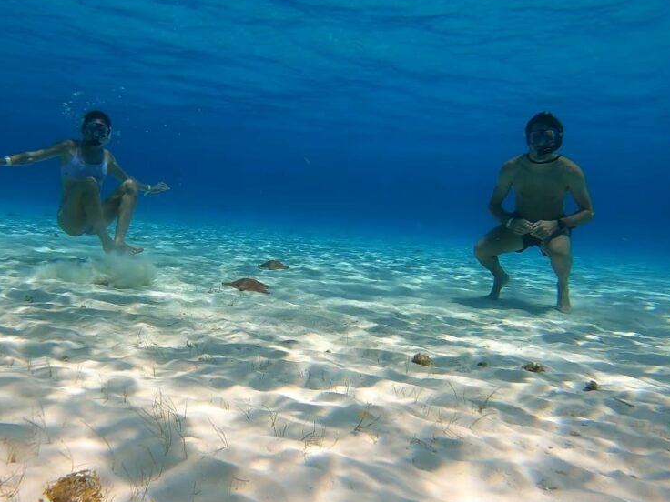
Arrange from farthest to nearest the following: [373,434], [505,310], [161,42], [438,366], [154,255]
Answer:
[161,42]
[154,255]
[505,310]
[438,366]
[373,434]

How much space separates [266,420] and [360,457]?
0.64 m

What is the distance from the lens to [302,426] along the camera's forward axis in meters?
2.77

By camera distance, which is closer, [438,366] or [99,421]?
[99,421]

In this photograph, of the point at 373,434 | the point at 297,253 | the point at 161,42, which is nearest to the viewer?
the point at 373,434

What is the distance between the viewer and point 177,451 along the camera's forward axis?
230 cm

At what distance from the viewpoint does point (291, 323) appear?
526 centimetres

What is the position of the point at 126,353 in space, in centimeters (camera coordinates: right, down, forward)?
(-171, 84, 370)

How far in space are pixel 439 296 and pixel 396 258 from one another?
7.05 m

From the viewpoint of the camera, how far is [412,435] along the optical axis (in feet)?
9.22

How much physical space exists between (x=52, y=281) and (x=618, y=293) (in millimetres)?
11034

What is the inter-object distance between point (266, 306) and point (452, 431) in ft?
11.4

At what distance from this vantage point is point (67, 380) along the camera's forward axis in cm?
300

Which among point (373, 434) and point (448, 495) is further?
point (373, 434)

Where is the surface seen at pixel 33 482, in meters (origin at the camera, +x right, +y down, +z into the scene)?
(-1.31, 1.00, 1.93)

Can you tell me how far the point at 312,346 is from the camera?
4.46 meters

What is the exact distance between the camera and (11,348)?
3472 millimetres

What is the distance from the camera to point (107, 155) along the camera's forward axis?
7.46 metres

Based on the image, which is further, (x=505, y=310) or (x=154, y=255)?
(x=154, y=255)

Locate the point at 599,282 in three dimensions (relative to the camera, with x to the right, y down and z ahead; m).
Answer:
(6.93, 0.83, 13.22)

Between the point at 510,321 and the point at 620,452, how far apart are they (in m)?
3.60

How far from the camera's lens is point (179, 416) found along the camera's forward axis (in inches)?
106

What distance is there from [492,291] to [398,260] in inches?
255
